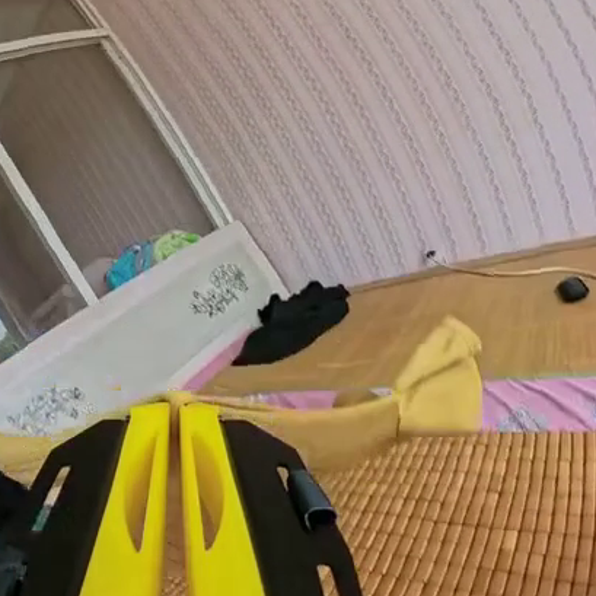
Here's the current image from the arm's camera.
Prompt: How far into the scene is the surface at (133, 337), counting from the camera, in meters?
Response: 1.396 meters

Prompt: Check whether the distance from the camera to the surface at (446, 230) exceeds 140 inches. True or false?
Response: false

